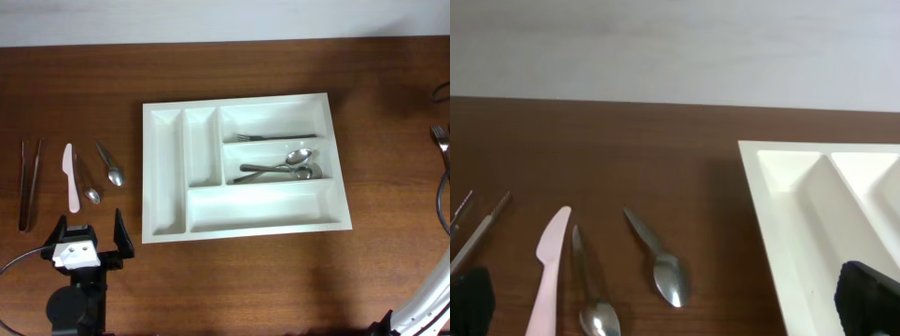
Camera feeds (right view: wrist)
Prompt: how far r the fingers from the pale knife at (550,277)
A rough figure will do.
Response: Right now, the pale knife at (550,277) is 24 centimeters from the gripper tips.

